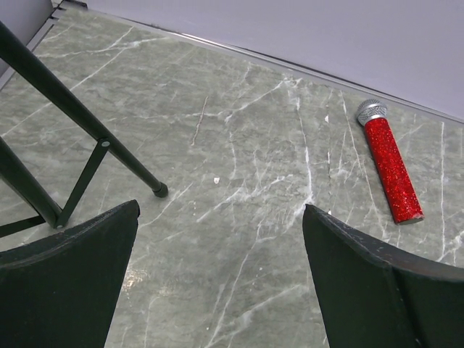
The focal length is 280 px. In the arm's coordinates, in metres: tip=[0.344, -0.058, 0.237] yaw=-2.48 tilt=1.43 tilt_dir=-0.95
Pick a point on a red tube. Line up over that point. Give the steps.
Red tube: pixel (404, 206)
Spot straight below the gripper: (178, 285)
Offset right in the image: about 0.325 m
Offset up in the image: about 0.122 m
Image right, in the arm's axes = (cos(yaw), sin(yaw)) = (cos(-2.48), sin(-2.48)) = (-0.789, -0.614)
Image up, in the arm's axes = (-sin(yaw), cos(yaw)) = (0.614, -0.789)
Move = offset right * image right + offset up * image up = 0.325 * (-0.789, -0.614) + 0.122 * (0.614, -0.789) = (-0.182, -0.296) m
New position = tip + move = (0.344, -0.058) + (-0.182, -0.296) = (0.162, -0.354) m
Distance to move = sqrt((-0.182)^2 + (-0.296)^2) = 0.347 m
Lined up before the move (within 0.02 m)? 0.347 >= 0.02, so no
